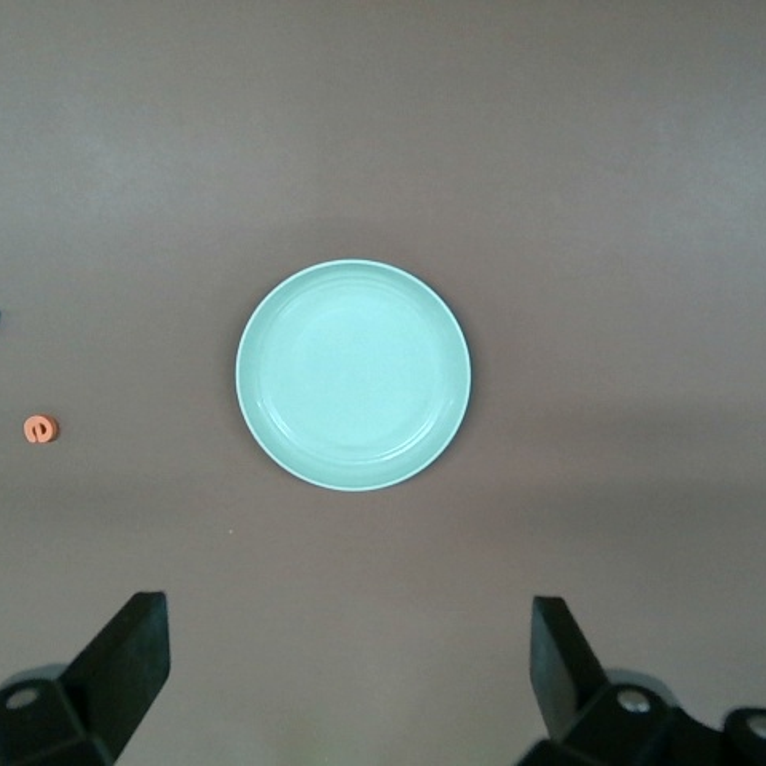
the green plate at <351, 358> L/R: left
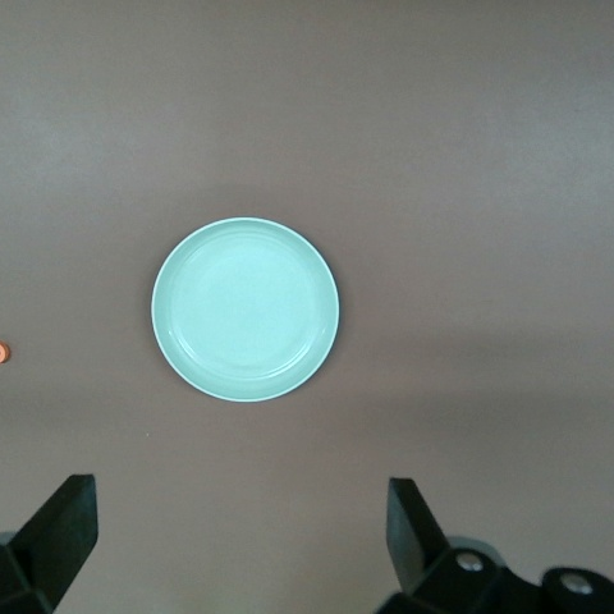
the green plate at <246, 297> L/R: left
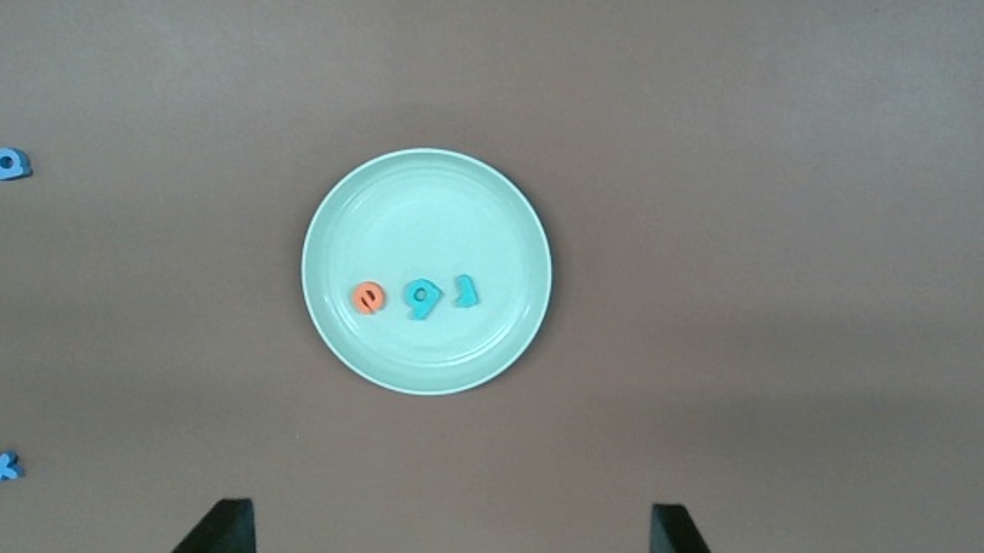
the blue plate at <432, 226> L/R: left
